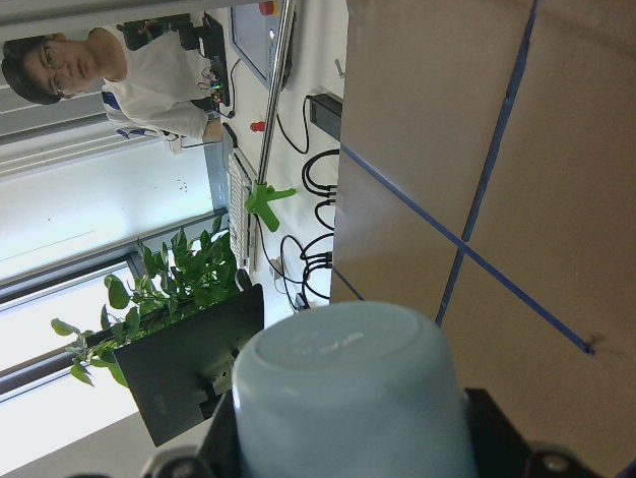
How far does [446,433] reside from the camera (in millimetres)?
121

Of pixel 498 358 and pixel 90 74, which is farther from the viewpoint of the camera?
pixel 90 74

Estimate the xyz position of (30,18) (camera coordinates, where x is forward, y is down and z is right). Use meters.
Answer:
(0.363, -0.170, -0.221)

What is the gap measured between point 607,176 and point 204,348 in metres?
0.86

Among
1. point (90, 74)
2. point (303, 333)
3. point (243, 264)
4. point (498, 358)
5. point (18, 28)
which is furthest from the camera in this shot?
point (243, 264)

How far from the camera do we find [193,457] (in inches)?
4.35

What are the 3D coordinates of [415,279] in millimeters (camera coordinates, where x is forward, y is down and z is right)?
(614, 52, 126)

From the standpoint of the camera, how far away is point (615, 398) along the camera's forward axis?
409 mm

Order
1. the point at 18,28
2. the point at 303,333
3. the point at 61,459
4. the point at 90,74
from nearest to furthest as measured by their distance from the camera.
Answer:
the point at 303,333, the point at 18,28, the point at 90,74, the point at 61,459

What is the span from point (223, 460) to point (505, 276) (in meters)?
0.42

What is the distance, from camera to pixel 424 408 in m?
0.12

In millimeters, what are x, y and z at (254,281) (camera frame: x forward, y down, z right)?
(1552, 139, -208)

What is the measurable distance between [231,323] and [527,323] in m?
0.69

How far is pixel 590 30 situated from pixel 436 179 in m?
0.21

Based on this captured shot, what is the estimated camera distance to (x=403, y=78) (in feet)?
1.65

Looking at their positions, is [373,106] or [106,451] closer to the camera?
[373,106]

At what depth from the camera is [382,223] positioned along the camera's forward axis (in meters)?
0.63

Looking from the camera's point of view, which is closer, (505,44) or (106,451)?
(505,44)

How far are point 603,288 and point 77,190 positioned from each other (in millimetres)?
3683

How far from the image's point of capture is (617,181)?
0.34m

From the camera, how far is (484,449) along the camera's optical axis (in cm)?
13.0

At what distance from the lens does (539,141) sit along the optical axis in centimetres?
38.9

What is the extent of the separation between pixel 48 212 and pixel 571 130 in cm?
375.9
